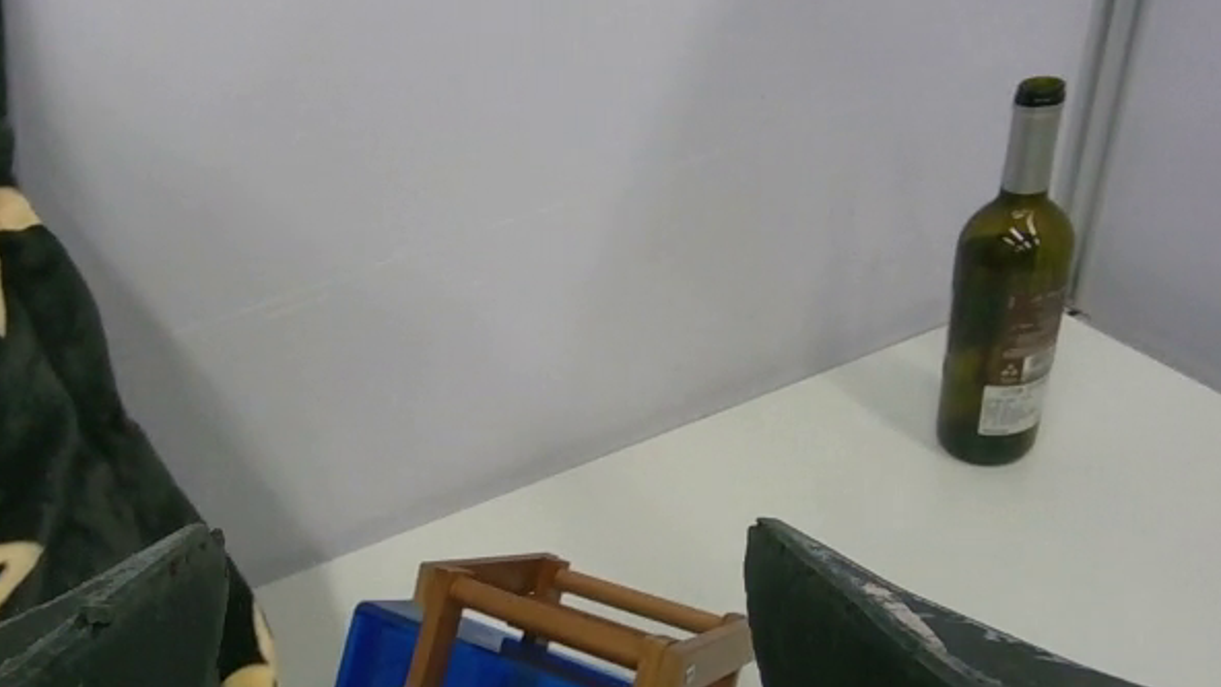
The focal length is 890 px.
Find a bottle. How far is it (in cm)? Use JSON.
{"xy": [1017, 234], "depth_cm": 59.8}
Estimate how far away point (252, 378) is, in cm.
68.0
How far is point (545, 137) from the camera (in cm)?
65.6
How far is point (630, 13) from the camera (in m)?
0.629
